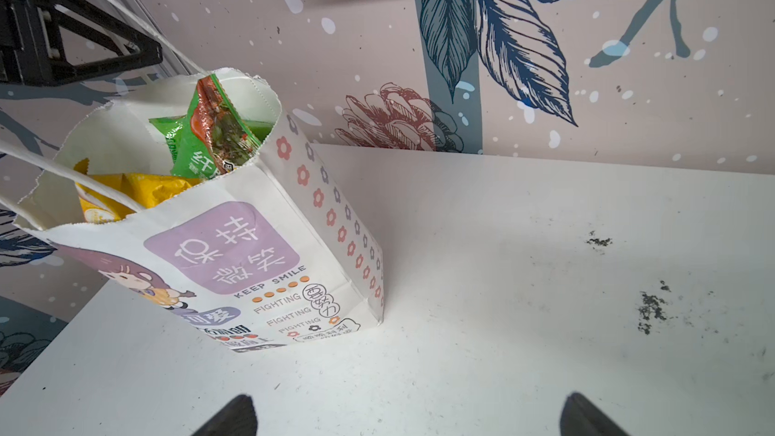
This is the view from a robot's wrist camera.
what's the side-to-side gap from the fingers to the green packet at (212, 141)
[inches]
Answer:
Left: 6.2 in.
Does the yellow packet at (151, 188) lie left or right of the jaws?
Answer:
Left.
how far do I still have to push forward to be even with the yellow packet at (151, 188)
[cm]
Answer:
16.8 cm.
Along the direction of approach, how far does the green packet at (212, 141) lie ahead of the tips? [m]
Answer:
0.187 m.
